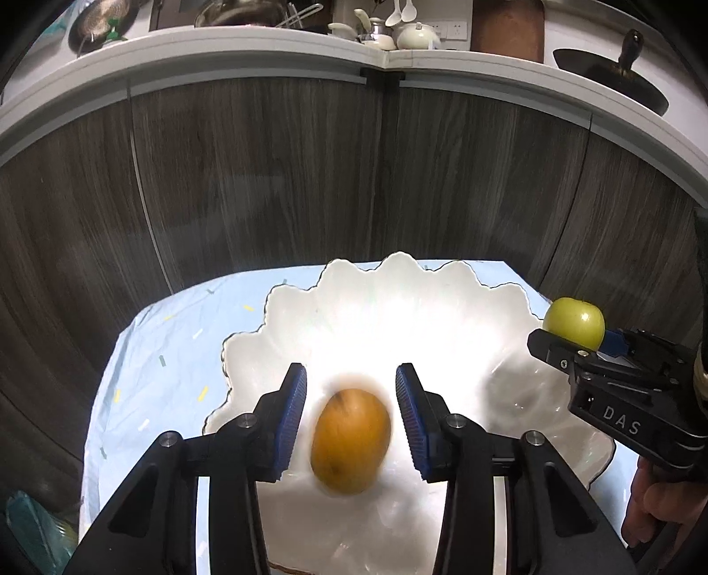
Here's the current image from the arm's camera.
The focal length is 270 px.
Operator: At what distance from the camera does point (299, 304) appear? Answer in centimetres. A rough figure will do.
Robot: About 22 centimetres.
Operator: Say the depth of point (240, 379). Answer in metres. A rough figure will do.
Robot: About 0.16 metres.
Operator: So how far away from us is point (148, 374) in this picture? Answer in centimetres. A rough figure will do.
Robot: About 20 centimetres.
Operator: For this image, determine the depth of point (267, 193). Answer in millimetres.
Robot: About 384 millimetres.
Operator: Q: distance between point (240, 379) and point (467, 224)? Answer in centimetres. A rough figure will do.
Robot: About 44 centimetres.
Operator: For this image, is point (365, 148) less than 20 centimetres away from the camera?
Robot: No.
